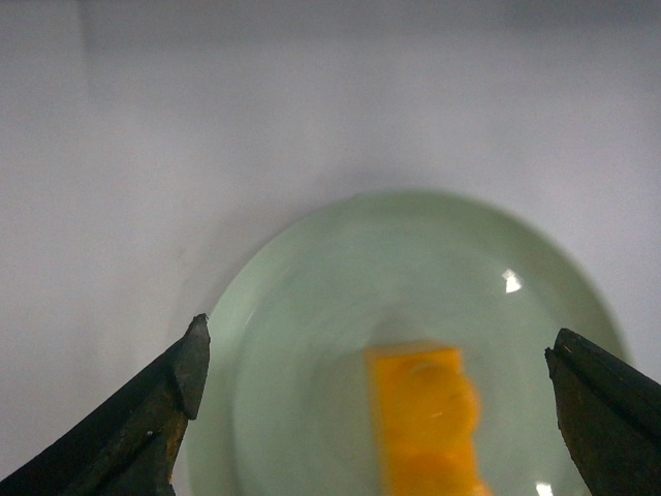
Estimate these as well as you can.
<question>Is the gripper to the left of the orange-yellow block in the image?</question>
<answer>Yes</answer>
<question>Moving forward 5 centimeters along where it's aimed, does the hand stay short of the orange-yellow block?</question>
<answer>No</answer>
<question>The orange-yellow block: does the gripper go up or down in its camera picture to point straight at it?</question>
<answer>Move down in the image.</answer>
